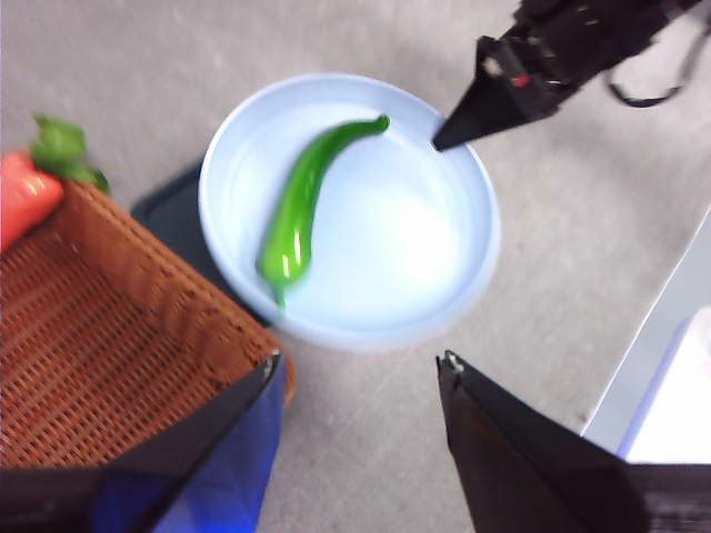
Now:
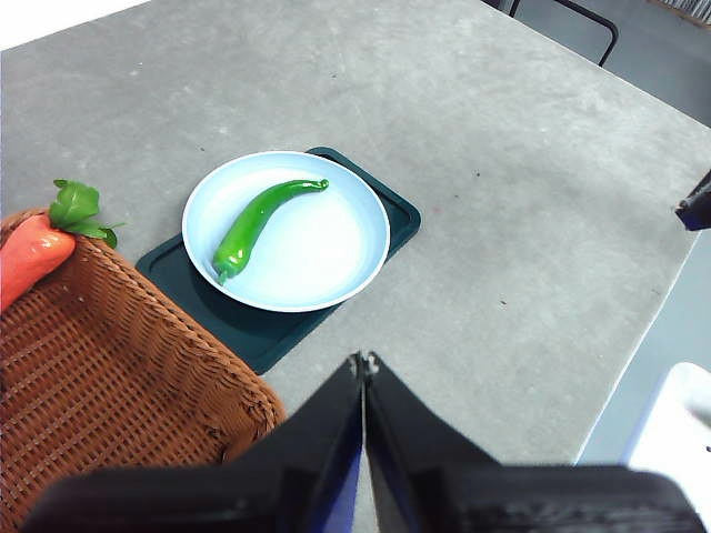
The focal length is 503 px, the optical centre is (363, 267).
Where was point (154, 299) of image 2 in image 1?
[152, 249]
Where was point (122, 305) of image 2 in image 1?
[118, 256]
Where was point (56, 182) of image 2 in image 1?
[36, 120]
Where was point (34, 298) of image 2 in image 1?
[25, 248]
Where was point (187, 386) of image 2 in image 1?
[190, 339]
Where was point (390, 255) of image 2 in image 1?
hidden
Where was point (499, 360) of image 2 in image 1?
[516, 307]
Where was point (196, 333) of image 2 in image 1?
[197, 284]
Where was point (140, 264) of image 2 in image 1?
[136, 210]
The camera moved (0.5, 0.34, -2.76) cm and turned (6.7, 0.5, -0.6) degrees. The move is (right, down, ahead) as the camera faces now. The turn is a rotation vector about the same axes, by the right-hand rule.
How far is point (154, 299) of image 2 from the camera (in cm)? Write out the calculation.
Match in image 1: (152, 249)
Lens distortion: small
With the camera's turn undone = (152, 249) rotated by (-6.7, -0.5, 0.6) degrees = (146, 306)
Disparity in x = 146 − 154 = -8 px, too small to triangulate
Estimated depth ≈ 38.5 cm
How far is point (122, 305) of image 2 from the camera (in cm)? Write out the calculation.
Match in image 1: (118, 256)
Lens distortion: small
With the camera's turn undone = (118, 256) rotated by (-6.7, -0.5, 0.6) degrees = (111, 312)
Disparity in x = 111 − 122 = -11 px
Pixels from centre = 111 − 363 = -252 px
Depth = (focal length × move right − pixels from centre × move ahead) ÷ disparity = (503 × 0.5 − (-252) × (-2.76)) ÷ (-11) = (251.5 − 695.52) ÷ (-11) = -444.02 ÷ (-11) = 40.4 cm
